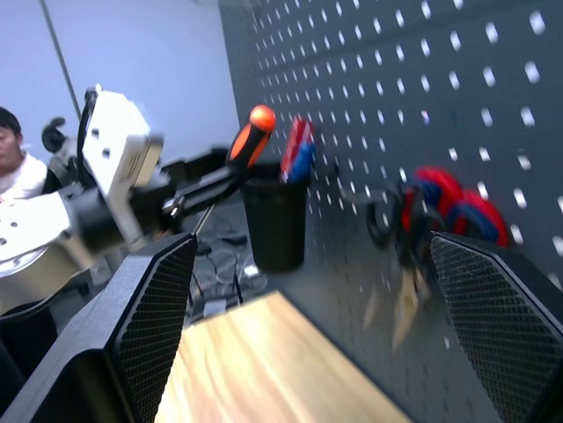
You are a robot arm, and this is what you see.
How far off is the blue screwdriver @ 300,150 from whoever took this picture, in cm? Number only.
35.6

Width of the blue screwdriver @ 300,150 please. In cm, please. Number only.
3.0

